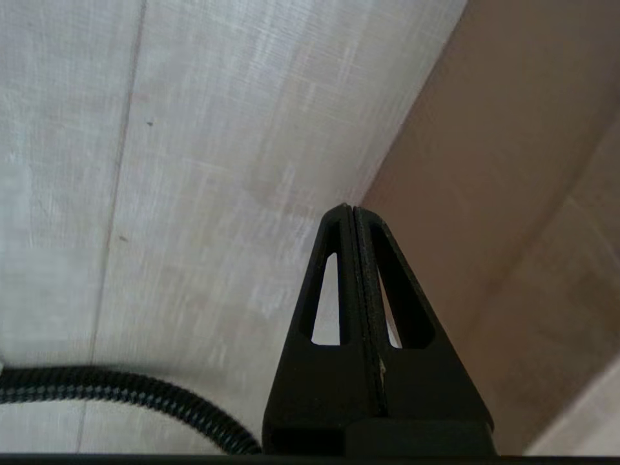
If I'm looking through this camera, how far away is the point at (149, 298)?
274 millimetres
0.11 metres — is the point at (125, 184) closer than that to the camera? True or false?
false
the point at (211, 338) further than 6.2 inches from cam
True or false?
true
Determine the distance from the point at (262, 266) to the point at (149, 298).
77 millimetres
